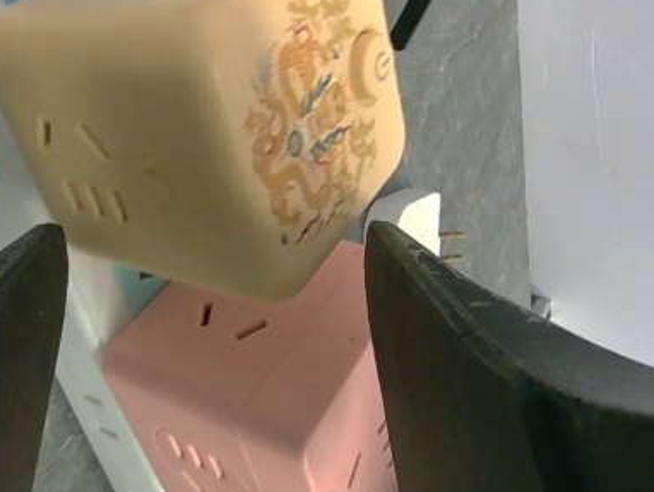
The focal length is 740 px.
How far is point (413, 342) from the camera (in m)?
0.109
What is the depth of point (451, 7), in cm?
39.8
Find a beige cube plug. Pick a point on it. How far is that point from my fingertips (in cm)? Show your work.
Where the fingertips would meet: pixel (212, 241), depth ≈ 14.9 cm
Beige cube plug: pixel (192, 72), depth ≈ 10.7 cm
Forward = object depth - fingertip depth = 10.7 - 14.9 = -4.2 cm
Right of the fingertips ≈ -0.2 cm
Down from the fingertips ≈ -2.9 cm
Distance = sqrt(forward^2 + right^2 + down^2) = sqrt((-4.2)^2 + (-0.2)^2 + (-2.9)^2) = 5.1 cm
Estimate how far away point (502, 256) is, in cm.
51.4
